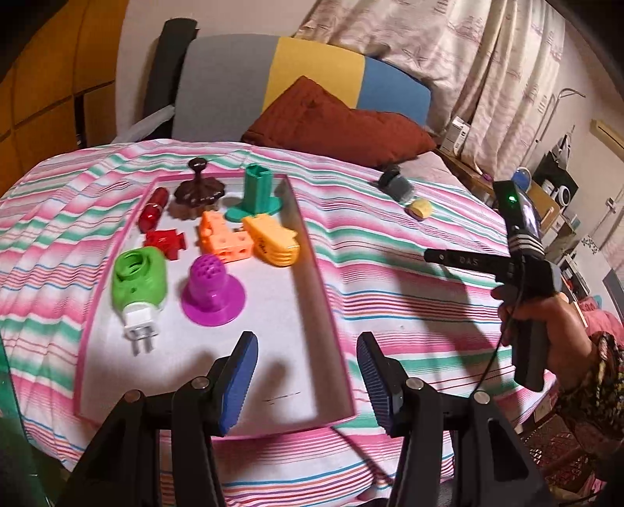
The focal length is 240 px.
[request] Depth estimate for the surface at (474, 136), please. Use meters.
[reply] Looks like 0.939m.
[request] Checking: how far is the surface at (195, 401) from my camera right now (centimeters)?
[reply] 6.3cm, roughly.
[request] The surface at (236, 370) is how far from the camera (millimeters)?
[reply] Around 83mm.
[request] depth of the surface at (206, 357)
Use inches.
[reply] About 6.3in from the camera.
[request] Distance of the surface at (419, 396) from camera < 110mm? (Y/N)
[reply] Y.
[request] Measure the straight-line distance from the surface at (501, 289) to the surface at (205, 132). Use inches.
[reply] Roughly 42.3in.
